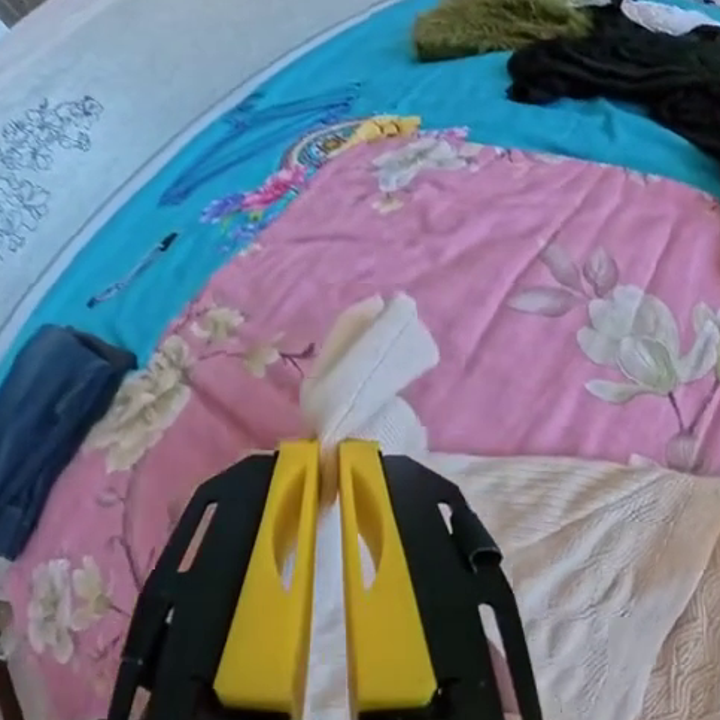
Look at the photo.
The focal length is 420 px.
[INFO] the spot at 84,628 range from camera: 280 mm.
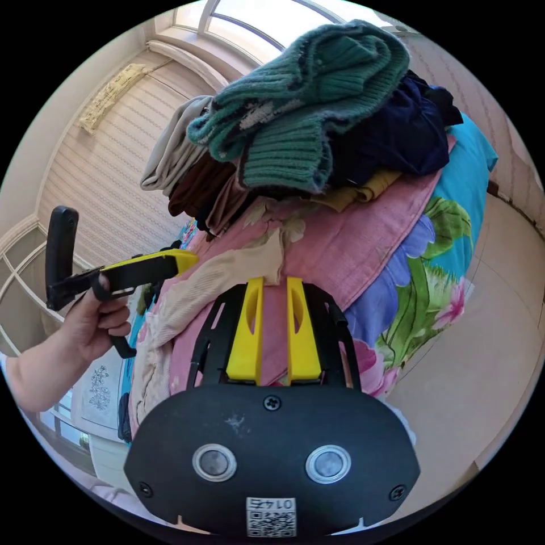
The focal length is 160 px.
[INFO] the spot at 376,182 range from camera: 126 mm.
